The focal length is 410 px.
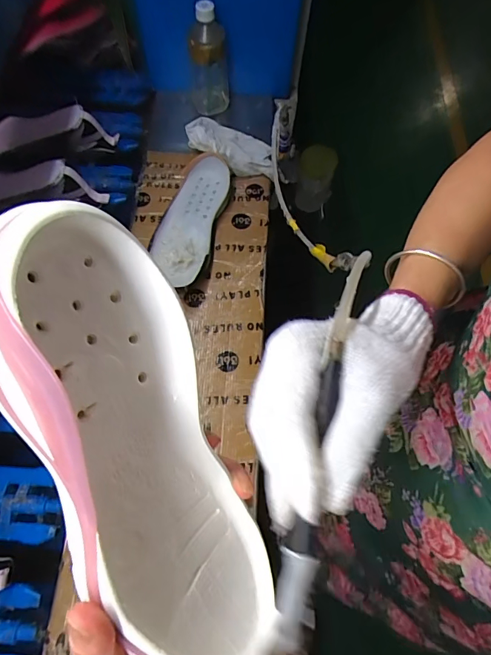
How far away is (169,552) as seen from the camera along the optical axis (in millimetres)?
215

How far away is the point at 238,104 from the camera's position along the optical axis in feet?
2.70

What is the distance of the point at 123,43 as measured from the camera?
0.80 m

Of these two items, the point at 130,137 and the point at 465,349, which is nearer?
the point at 465,349

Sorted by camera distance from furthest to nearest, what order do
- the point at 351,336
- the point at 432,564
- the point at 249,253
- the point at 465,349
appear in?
1. the point at 249,253
2. the point at 432,564
3. the point at 465,349
4. the point at 351,336

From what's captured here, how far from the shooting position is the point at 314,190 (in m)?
0.83

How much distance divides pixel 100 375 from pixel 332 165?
2.430ft

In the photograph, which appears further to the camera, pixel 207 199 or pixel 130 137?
pixel 130 137

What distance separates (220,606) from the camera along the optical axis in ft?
0.76

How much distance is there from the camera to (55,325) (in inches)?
6.63

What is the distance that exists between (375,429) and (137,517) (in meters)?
0.13

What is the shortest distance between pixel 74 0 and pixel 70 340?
874mm

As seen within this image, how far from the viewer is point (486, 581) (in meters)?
0.29

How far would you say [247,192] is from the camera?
737 mm

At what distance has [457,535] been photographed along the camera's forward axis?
0.29m

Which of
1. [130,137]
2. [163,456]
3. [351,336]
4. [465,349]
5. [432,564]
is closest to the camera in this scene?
[163,456]

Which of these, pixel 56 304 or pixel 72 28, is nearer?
pixel 56 304

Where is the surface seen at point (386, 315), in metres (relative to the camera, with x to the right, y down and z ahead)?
(0.090, -0.008, 0.264)

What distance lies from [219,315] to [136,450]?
1.500ft

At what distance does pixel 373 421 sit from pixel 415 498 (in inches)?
5.92

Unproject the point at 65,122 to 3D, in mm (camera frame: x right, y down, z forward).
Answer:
(-307, -349, 704)

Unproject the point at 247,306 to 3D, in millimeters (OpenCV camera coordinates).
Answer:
(2, -33, 653)

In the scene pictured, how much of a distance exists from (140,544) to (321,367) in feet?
0.41
